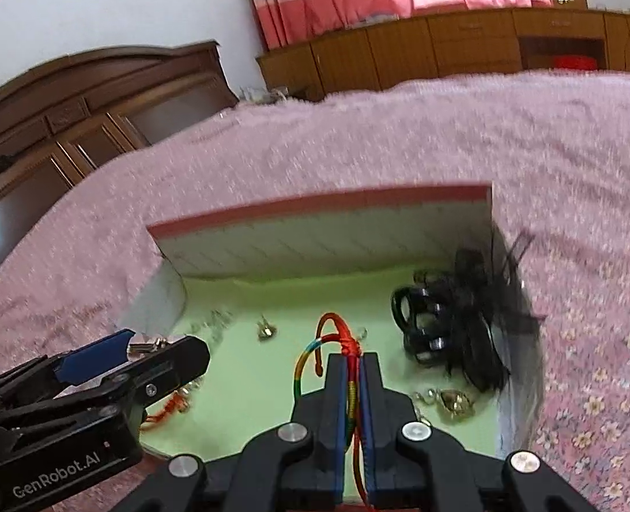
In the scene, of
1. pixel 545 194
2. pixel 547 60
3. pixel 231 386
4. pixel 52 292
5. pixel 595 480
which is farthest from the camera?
pixel 547 60

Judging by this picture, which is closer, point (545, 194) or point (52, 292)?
point (545, 194)

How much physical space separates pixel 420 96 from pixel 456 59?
122.9cm

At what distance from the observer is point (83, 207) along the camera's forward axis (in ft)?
2.206

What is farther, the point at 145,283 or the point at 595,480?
the point at 145,283

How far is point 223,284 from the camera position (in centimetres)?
29.8

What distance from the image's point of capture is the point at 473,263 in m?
0.189

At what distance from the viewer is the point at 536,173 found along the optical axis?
301 mm

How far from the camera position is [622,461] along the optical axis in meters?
0.093

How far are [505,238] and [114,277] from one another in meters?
0.476

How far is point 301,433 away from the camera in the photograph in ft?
0.250

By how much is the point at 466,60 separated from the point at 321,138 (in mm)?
1726

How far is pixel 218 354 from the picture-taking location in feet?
0.836

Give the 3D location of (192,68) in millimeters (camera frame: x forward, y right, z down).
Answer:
(1564, -646, -957)

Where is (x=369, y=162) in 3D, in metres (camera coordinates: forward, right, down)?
(0.443, 0.068, -0.120)

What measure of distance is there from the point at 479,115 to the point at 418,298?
38.0cm

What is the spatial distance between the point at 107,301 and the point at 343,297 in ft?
1.034

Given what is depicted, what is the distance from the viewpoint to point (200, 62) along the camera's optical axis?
1608 millimetres

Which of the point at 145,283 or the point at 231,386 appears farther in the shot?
the point at 145,283

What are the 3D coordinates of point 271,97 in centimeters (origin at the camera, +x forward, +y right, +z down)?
(186.7, -26.3, -90.0)

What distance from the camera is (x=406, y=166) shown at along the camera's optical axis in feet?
1.328

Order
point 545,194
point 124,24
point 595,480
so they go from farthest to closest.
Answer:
point 124,24, point 545,194, point 595,480

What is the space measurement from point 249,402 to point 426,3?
253.8 centimetres
